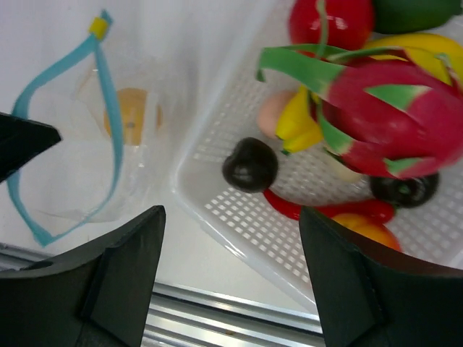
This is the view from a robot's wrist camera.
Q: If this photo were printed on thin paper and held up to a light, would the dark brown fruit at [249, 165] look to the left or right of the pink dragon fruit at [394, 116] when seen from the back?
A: Right
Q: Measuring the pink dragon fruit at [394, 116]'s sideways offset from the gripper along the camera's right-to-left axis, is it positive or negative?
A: Negative
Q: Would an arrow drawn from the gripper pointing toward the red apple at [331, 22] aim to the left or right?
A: Right
